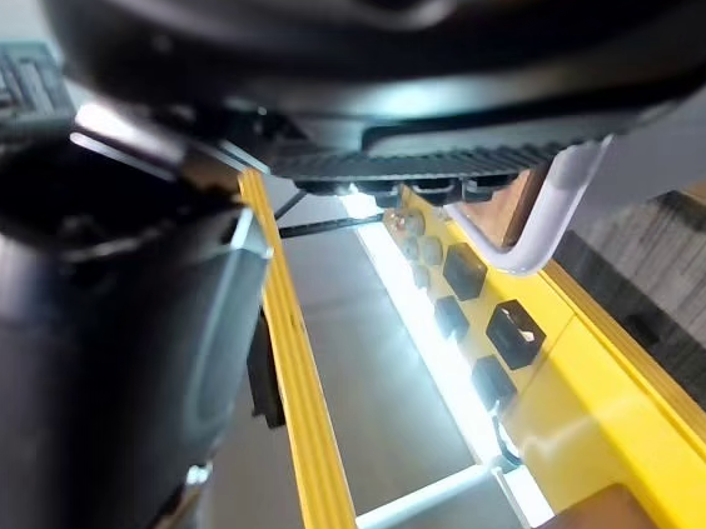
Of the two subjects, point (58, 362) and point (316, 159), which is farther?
point (316, 159)

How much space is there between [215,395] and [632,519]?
81.2 cm

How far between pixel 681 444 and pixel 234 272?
2.405 ft

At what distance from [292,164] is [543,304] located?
2.577ft

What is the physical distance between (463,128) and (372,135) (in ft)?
0.048

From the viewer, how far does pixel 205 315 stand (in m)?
0.060

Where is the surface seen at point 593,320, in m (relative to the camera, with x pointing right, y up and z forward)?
(0.419, -0.099, 0.643)

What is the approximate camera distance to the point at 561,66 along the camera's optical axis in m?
0.047

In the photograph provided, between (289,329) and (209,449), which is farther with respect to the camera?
(289,329)

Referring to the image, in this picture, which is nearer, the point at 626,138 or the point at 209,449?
the point at 209,449

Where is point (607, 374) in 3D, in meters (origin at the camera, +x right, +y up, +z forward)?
(0.438, -0.190, 0.635)

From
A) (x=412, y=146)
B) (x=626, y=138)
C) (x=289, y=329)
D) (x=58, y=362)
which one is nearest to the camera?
(x=58, y=362)

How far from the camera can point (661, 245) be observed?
2.401 ft

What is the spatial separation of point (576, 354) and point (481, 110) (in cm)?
78.1

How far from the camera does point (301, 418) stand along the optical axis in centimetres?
46.3

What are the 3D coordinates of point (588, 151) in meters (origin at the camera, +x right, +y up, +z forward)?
(0.169, 0.080, 0.264)

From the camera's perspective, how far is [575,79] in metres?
0.049

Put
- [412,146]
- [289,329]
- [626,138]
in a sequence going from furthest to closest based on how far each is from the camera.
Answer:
[289,329] > [626,138] > [412,146]

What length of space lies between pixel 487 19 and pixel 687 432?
0.713 meters

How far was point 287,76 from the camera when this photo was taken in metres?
0.050

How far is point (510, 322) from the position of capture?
0.798 meters

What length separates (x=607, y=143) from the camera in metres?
0.268

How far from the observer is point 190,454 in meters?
0.067
